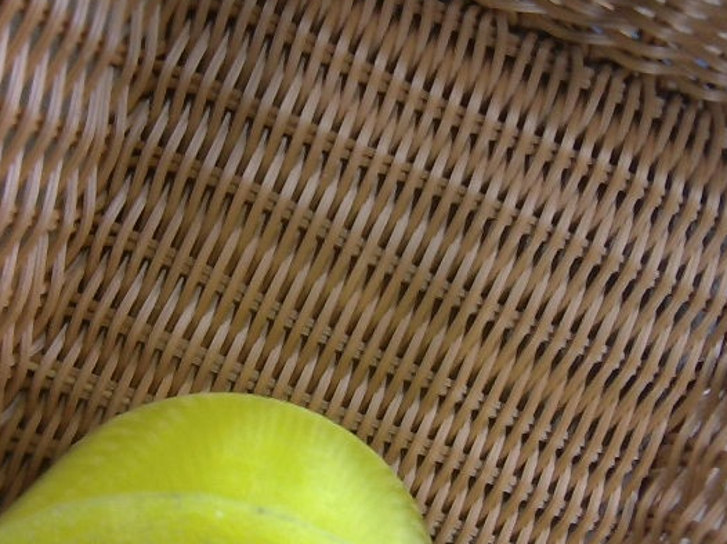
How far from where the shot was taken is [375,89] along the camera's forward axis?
0.170 metres

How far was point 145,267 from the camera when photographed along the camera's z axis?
174mm

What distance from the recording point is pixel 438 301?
0.586 feet

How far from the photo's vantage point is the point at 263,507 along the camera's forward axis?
10.9 cm

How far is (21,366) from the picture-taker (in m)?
0.172

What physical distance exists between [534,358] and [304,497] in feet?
0.291

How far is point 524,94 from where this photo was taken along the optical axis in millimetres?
172

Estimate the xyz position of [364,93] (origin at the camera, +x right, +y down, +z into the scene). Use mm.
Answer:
(0, -47, 171)

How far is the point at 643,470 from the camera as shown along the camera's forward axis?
183mm

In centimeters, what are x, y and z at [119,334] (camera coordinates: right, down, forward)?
(-6.6, 1.7, 17.4)

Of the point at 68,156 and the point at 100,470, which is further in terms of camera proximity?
the point at 68,156

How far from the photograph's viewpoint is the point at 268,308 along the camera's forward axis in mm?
175

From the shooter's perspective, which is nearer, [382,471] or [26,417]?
[382,471]

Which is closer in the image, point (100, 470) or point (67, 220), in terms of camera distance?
point (100, 470)

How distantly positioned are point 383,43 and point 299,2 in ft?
0.079

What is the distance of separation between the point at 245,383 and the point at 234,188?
0.174ft

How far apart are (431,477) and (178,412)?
3.01 inches

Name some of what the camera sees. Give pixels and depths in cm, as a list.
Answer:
- wicker floor [408, 235]: 17.5 cm
